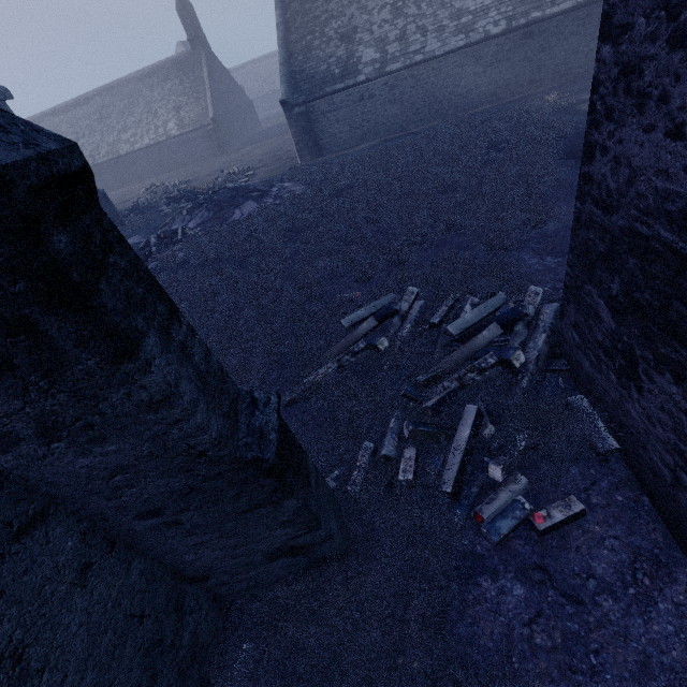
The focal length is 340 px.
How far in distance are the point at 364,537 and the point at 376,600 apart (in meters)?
0.64

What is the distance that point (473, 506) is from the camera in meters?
3.76

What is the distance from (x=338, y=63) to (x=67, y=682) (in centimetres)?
2391

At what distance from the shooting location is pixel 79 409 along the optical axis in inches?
66.9

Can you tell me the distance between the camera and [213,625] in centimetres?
314

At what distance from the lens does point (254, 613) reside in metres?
3.39

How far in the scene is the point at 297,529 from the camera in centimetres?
288

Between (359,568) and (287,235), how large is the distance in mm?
10192

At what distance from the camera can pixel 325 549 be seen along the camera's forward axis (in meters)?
3.20

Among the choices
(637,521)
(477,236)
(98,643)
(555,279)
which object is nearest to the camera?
(98,643)

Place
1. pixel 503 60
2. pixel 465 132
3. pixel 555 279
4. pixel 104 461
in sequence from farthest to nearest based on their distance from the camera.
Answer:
pixel 503 60 → pixel 465 132 → pixel 555 279 → pixel 104 461

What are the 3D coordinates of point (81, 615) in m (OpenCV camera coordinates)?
(-1.60, 1.66, 2.10)

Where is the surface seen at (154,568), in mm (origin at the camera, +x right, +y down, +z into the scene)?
(-1456, 1729, 2641)

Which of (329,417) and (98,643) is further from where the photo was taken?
(329,417)

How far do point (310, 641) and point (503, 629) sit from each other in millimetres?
1684

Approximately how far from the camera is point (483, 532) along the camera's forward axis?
11.5 feet

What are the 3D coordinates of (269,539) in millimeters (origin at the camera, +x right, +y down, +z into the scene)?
(-615, 1640, 2875)

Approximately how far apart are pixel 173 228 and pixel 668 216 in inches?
711

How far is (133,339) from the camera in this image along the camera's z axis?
1624 mm

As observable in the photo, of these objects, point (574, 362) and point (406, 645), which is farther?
point (574, 362)

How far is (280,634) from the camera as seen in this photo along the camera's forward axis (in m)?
3.30

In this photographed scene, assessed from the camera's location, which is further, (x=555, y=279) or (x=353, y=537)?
(x=555, y=279)

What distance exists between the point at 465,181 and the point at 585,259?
7888 mm
